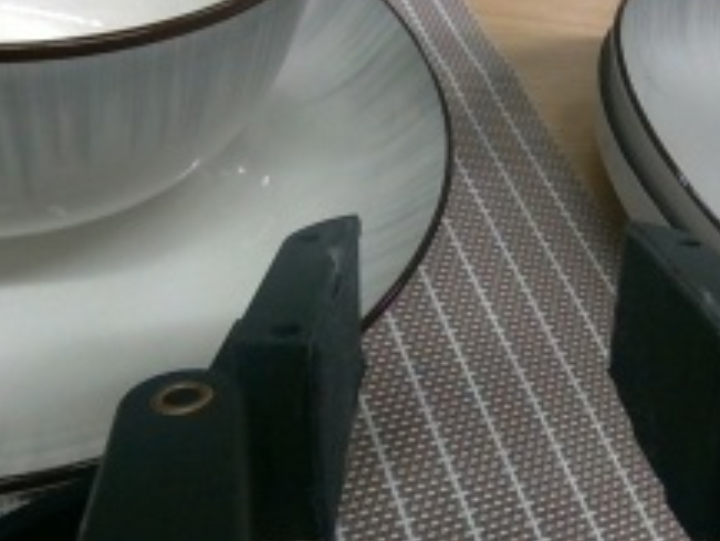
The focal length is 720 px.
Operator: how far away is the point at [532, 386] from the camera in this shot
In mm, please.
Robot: Roughly 162 mm from the viewpoint.
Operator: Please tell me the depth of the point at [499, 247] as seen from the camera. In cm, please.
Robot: The point at [499, 247] sits about 18.6 cm away.
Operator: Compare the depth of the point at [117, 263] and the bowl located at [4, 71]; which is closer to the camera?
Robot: The bowl located at [4, 71], it seems.
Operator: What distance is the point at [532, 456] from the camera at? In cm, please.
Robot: That's 15.1 cm.
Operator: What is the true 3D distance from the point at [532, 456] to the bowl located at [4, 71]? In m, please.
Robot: About 0.119 m, straight-line.
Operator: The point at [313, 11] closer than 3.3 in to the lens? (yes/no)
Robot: no
